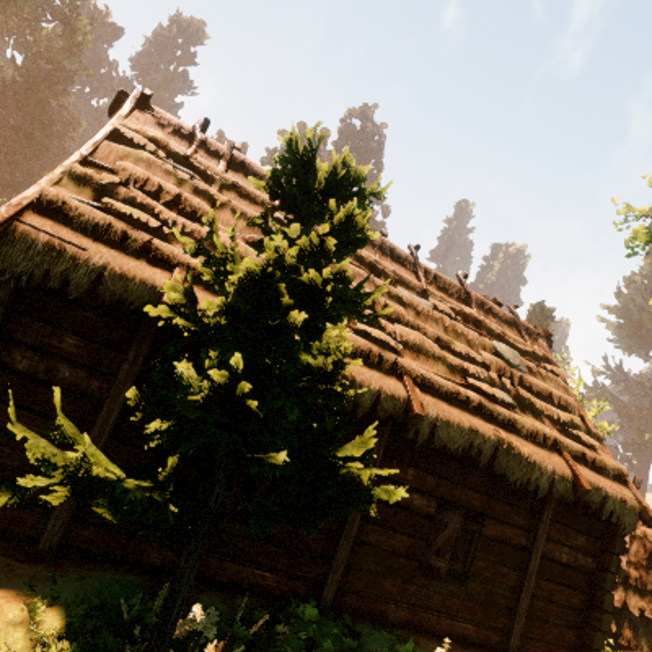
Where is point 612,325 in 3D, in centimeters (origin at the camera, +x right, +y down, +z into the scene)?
(4344, -8, 7570)

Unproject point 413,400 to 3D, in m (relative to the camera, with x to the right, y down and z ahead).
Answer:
(1.45, 1.21, 8.34)

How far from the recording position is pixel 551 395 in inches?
481

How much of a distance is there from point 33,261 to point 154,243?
156 cm

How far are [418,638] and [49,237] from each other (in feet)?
26.4

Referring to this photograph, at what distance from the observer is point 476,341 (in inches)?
464

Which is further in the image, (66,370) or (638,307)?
(638,307)

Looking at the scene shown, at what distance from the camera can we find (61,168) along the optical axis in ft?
26.9

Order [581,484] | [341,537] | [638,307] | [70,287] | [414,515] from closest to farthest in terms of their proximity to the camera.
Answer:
[70,287]
[341,537]
[414,515]
[581,484]
[638,307]

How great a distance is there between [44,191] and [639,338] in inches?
3349

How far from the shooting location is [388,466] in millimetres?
8636

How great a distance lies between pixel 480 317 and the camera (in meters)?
13.0

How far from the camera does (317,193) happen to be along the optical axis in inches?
246

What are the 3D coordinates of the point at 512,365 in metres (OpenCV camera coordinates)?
(4.36, 0.93, 11.75)

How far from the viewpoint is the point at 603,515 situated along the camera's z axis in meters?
9.96

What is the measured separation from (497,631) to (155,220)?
9239mm

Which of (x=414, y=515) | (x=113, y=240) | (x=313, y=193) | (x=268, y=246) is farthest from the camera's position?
(x=414, y=515)

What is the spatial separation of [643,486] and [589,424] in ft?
213

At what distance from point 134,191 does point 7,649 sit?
617 centimetres

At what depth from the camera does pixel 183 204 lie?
30.1ft

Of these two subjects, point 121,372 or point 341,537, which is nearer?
point 121,372

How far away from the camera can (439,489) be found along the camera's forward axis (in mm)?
8962

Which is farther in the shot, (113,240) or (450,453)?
(450,453)
